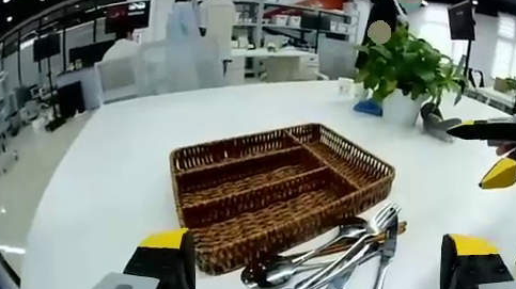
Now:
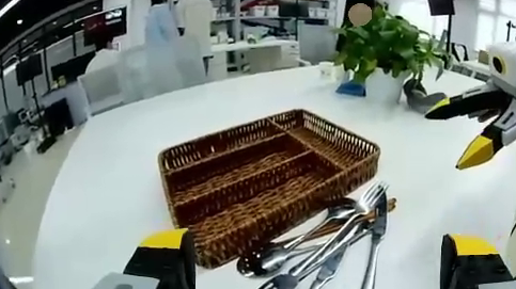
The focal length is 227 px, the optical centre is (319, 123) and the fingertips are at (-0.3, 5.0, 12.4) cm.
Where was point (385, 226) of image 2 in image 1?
[395, 248]
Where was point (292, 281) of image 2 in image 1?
out of view
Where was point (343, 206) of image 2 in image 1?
[354, 225]
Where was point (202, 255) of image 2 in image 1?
[207, 261]
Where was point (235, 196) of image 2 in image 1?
[246, 205]
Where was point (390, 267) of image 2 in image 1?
out of view
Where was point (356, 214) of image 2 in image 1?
[366, 235]
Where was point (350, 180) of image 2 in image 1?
[364, 200]
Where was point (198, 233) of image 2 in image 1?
[203, 237]
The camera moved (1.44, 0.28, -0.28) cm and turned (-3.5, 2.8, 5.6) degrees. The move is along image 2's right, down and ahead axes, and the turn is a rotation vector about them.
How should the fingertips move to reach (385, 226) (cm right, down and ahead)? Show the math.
Same point in image 1: (395, 248)
Lens distortion: too large to triangulate
Depth ≈ 28.9 cm
Right of the camera ≈ 9.4 cm
Down from the camera ≈ 14.6 cm
Offset = (right, down, depth) − fingertips = (9.4, 14.6, 28.9) − (-0.3, 5.0, 12.4) = (9.7, 9.6, 16.5) cm
Would closing now pinch that exact spot? no
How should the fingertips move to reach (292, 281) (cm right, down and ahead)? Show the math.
Same point in image 1: out of view, so can't triangulate
Depth ≈ 20.2 cm
Right of the camera ≈ -3.0 cm
Down from the camera ≈ 17.2 cm
Offset = (right, down, depth) − fingertips = (-3.0, 17.2, 20.2) − (-0.3, 5.0, 12.4) = (-2.7, 12.2, 7.8) cm
Would closing now pinch that exact spot? no
